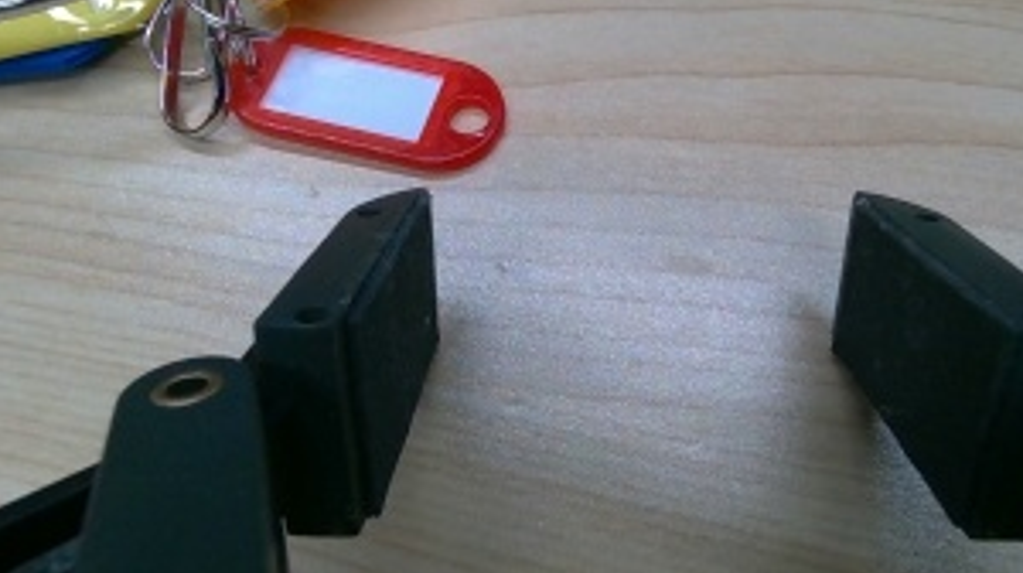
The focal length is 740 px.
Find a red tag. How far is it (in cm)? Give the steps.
Pixel: (369, 100)
Edges: (232, 69), (498, 129)
Size in the image = √((498 − 232)² + (129 − 69)²) = 273 px
Real size ≈ 4.7 cm
Depth = focal length × real size ÷ size in the image = 740 × 4.7 ÷ 273 = 12.7 cm
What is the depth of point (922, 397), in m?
0.08
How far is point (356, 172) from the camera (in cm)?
12.2
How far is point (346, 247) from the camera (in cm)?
7.9
